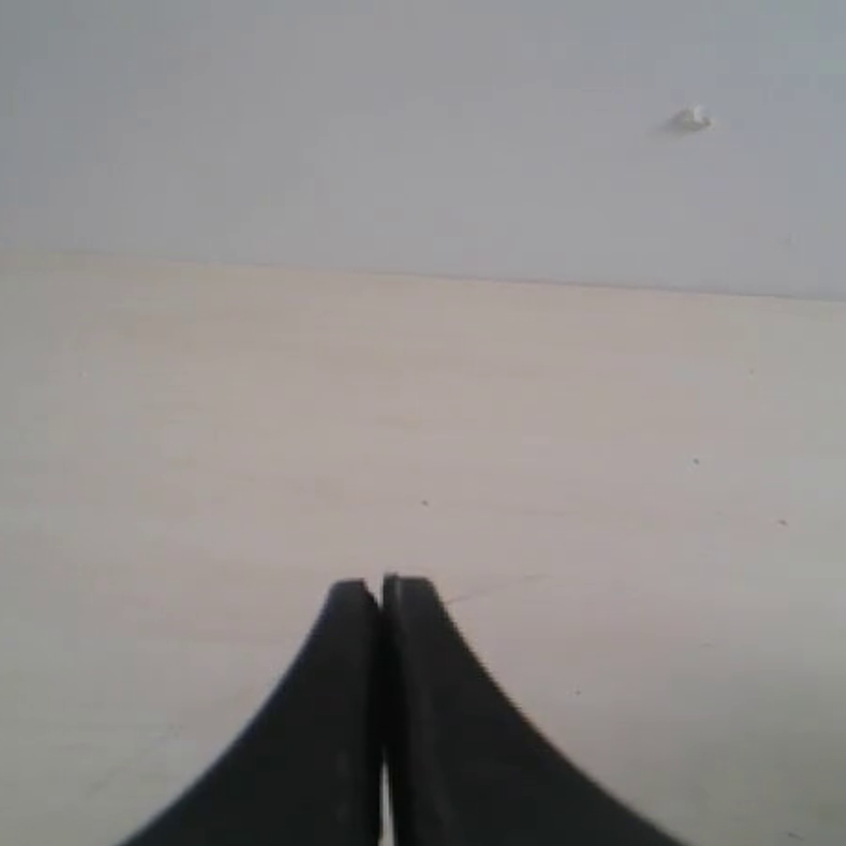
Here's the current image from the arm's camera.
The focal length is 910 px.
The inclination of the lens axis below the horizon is 33 deg.
